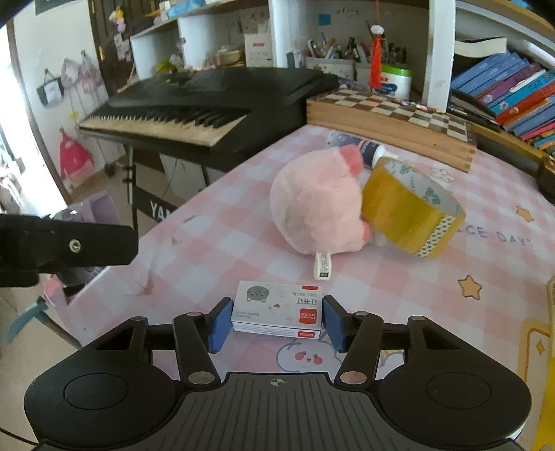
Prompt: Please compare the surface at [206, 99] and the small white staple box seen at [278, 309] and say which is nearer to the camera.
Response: That would be the small white staple box seen at [278, 309].

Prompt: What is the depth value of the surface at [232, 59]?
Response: The surface at [232, 59] sits about 27.5 inches away.

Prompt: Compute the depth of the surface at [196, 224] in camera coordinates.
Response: I'd estimate 9.7 inches.

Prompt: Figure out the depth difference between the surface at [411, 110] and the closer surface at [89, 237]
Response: Depth difference is 10.9 inches.

